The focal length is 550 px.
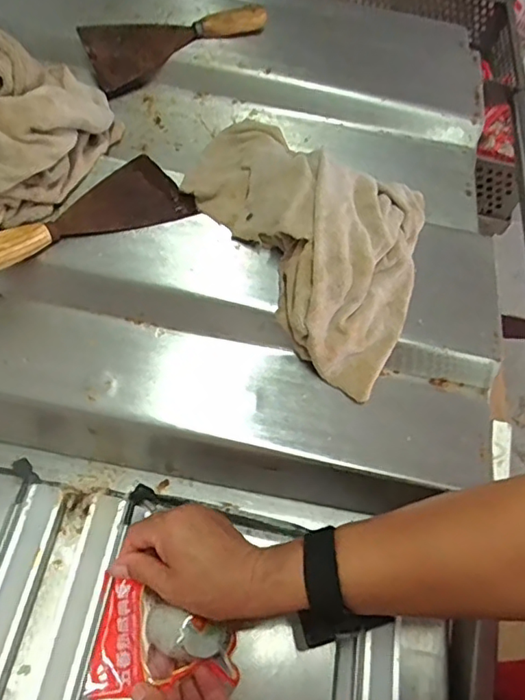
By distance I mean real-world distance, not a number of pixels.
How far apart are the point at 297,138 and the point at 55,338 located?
0.36 metres

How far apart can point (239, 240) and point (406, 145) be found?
0.28 m

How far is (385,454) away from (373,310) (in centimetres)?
12.1

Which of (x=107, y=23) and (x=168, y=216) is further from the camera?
(x=107, y=23)

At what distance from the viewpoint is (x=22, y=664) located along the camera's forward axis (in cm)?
41.8

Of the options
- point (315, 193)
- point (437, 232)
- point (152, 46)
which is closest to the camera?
point (315, 193)

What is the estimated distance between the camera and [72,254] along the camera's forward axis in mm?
475

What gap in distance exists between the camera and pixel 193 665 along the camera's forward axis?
406 millimetres

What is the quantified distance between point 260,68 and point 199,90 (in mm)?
74

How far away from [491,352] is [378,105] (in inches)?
13.23

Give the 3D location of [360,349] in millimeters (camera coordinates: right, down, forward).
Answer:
(82, 0, 462)

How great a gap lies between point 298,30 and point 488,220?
66.8 cm

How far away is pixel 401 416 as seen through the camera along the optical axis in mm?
466

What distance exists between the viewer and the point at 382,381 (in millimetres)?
478

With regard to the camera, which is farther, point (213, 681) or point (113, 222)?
point (113, 222)

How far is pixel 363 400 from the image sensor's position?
0.46m

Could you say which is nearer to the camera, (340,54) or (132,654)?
(132,654)

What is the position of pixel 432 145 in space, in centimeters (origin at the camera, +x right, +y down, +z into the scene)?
(19.8, -23.8, 65.6)

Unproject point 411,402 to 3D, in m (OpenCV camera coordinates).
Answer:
(0.127, 0.045, 0.474)

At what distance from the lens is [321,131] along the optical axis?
64.0 cm

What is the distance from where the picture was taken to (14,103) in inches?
17.66

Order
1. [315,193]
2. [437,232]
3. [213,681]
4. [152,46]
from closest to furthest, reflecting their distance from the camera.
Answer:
[213,681], [315,193], [437,232], [152,46]

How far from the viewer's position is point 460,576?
13.40 inches
